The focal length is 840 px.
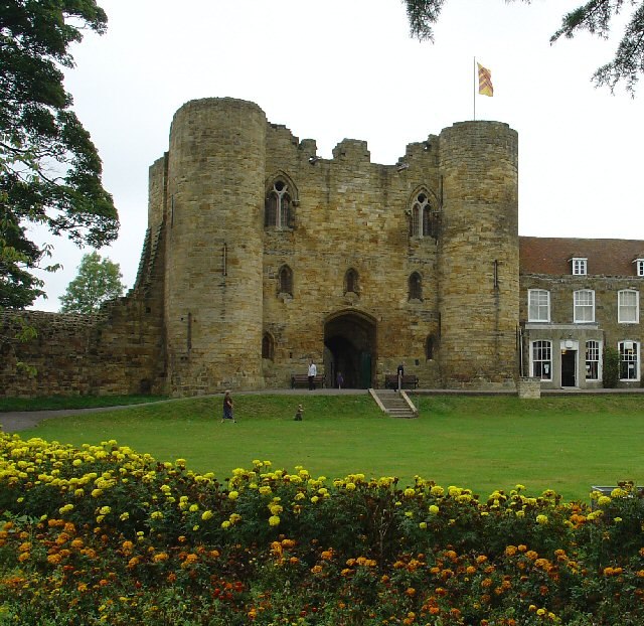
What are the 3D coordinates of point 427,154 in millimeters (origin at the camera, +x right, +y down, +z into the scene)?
(4743, -7148, 37719)

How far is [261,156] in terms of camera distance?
112ft

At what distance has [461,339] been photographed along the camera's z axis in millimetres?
36094

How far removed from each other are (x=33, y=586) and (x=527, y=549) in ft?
14.9

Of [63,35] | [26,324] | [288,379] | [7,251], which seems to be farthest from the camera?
[288,379]

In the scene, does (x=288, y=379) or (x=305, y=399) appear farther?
(x=288, y=379)

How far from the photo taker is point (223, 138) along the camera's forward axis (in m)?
33.1

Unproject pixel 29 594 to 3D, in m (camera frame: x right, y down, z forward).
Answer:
(-2.49, 2.39, 7.11)

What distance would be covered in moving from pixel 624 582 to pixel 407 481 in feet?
18.6

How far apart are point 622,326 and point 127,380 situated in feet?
79.9

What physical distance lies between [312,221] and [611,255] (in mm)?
17641

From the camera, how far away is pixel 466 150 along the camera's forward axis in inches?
1437

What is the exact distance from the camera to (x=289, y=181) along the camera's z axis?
35.8m

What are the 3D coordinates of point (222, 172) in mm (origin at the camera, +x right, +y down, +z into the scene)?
(-3911, -5539, 33000)

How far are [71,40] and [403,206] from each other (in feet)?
52.9

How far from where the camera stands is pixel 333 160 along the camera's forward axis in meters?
36.5

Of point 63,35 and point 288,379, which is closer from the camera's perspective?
point 63,35

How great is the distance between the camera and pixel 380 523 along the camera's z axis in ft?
27.1

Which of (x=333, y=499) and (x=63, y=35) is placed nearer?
(x=333, y=499)

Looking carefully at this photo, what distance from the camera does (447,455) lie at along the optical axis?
55.6 feet

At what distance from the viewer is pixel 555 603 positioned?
7000 millimetres

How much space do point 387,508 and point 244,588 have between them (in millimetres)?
1740

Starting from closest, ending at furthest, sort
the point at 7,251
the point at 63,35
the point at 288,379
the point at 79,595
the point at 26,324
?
1. the point at 79,595
2. the point at 7,251
3. the point at 26,324
4. the point at 63,35
5. the point at 288,379
